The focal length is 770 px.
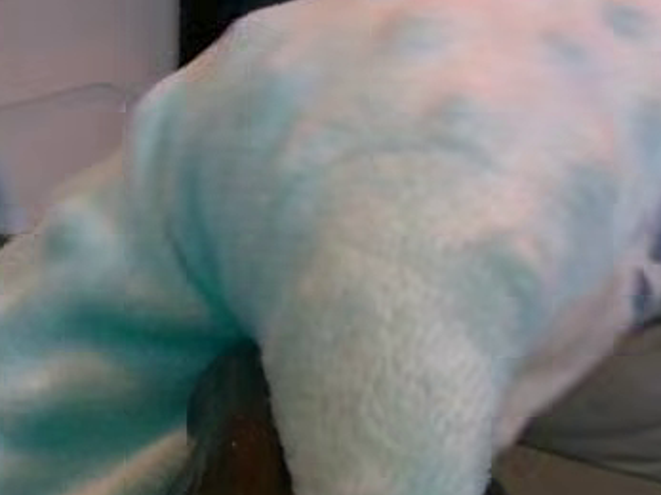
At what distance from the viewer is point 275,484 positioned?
0.212 ft

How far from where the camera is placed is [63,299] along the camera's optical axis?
0.333ft

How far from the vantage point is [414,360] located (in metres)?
0.062

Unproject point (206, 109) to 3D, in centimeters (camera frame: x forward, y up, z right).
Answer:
(10.2, 1.8, -1.6)

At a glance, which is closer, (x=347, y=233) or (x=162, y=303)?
(x=347, y=233)

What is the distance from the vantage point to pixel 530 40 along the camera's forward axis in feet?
0.329

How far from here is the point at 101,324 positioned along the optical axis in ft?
0.333

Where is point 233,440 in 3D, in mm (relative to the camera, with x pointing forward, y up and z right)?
(68, -17, -9)

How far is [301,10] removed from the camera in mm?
110

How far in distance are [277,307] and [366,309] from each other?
1.3cm

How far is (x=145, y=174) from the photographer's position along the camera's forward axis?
0.106 meters

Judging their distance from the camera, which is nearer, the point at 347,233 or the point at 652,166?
the point at 347,233

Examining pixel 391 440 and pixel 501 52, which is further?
pixel 501 52

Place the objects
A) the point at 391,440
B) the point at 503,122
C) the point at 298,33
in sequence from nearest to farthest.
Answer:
the point at 391,440 < the point at 503,122 < the point at 298,33

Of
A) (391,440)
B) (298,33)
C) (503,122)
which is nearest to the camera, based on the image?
(391,440)

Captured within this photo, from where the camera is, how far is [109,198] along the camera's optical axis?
0.354 ft

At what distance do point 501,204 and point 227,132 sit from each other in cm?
3.8

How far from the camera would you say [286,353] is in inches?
2.74

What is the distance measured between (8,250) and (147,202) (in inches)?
1.17

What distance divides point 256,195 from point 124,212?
28 mm

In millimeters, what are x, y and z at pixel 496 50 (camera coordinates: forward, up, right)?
(95, 23, 19)

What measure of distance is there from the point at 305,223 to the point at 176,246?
0.099 ft
